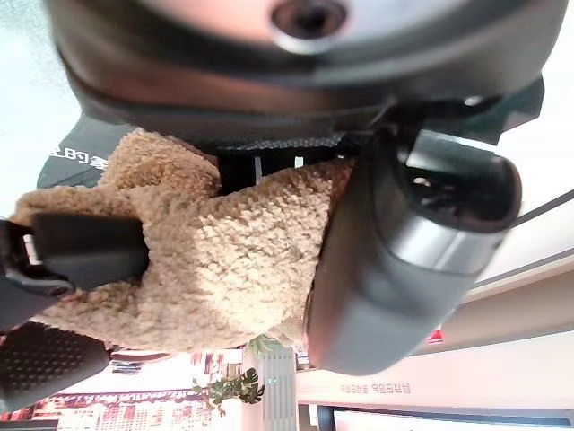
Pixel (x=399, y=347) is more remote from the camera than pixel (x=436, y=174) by three centimetres.
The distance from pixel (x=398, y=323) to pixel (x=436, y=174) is five centimetres.
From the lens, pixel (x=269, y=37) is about five centimetres away.
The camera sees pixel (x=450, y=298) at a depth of seven centimetres.
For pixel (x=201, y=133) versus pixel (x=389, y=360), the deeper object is pixel (x=389, y=360).
